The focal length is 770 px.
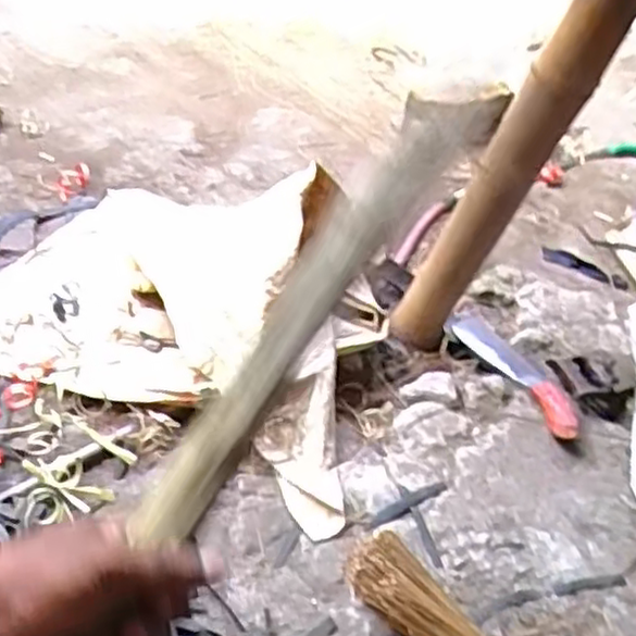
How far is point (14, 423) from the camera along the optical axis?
1.060m

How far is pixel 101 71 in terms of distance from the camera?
1931mm

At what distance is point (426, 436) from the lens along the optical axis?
3.635 ft

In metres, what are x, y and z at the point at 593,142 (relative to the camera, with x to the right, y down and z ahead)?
(0.681, -0.436, 2.032)

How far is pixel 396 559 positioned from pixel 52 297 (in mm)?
699

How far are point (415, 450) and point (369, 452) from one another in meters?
0.068

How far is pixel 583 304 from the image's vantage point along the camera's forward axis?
1.445 m

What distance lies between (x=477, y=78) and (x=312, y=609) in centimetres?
177.8

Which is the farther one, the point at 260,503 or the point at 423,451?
the point at 423,451

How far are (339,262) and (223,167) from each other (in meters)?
1.213

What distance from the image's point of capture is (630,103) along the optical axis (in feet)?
7.613

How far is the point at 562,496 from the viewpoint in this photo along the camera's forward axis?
108.0 centimetres

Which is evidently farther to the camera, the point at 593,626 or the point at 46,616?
the point at 593,626

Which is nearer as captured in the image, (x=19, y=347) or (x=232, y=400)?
(x=232, y=400)

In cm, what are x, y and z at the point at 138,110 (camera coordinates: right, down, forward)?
(-43.8, -50.6, 184.8)

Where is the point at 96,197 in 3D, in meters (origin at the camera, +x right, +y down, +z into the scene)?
(-0.432, -0.235, 1.464)

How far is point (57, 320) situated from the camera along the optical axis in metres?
1.205

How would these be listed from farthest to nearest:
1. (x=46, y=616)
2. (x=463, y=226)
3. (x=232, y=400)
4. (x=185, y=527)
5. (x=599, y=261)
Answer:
1. (x=599, y=261)
2. (x=463, y=226)
3. (x=232, y=400)
4. (x=185, y=527)
5. (x=46, y=616)

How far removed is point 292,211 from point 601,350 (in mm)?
556

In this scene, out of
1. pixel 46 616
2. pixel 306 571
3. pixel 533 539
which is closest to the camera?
pixel 46 616

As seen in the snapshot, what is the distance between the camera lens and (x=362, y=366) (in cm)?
121.4

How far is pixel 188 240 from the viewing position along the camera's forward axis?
53.75 inches

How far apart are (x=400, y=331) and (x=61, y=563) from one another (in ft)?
3.105
